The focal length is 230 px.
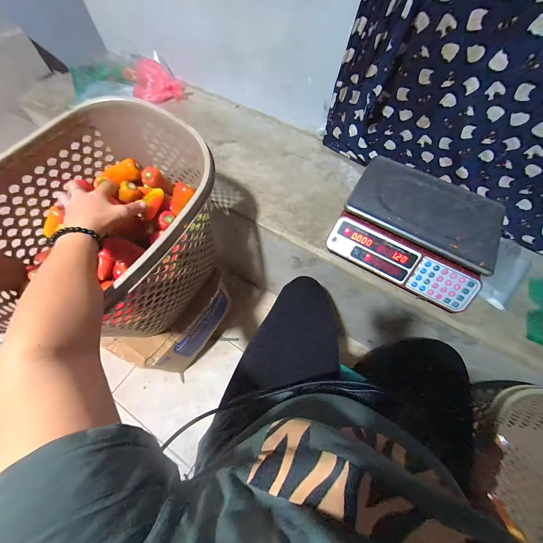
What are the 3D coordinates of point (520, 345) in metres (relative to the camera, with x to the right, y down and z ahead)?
(0.561, 0.166, 0.520)

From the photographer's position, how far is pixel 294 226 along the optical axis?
657mm

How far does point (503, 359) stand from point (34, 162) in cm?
104.6

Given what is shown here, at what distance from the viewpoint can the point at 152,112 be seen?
449 mm

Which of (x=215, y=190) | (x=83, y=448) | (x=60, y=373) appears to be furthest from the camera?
(x=215, y=190)

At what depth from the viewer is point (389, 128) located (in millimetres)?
666

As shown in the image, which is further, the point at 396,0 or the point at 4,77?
the point at 4,77

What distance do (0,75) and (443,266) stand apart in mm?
2636

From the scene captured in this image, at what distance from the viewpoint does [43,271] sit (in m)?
0.272

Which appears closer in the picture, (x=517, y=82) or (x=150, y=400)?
(x=517, y=82)

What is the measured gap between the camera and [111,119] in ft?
1.508

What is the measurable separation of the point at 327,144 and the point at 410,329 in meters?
0.649

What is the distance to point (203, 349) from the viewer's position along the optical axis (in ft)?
2.967

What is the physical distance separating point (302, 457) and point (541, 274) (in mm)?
859

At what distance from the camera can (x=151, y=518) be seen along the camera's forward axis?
130 mm

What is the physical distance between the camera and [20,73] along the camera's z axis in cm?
151.7

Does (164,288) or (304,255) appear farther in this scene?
(304,255)

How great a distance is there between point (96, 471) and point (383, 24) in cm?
82.6

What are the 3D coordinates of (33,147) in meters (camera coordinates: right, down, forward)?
(-0.419, -0.217, 0.406)

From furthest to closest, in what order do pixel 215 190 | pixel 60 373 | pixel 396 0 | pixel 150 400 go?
pixel 150 400 → pixel 215 190 → pixel 396 0 → pixel 60 373

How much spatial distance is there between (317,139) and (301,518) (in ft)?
3.110

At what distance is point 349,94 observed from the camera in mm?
644

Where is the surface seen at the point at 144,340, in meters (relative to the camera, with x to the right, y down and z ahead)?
(-0.367, 0.198, 0.667)
